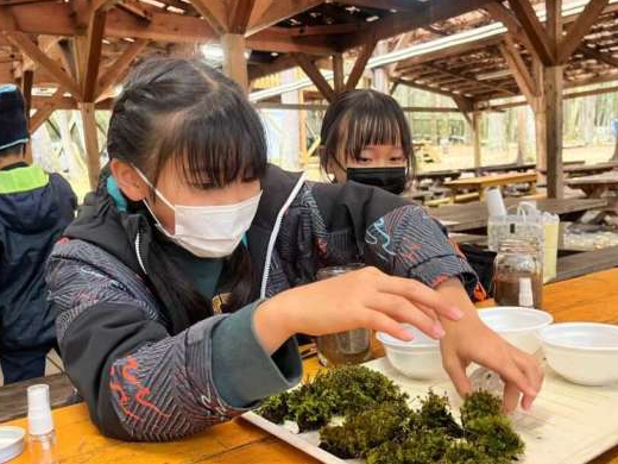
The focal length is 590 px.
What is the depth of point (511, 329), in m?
1.163
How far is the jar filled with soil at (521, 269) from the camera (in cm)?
149.7
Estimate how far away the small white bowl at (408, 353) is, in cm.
106.2
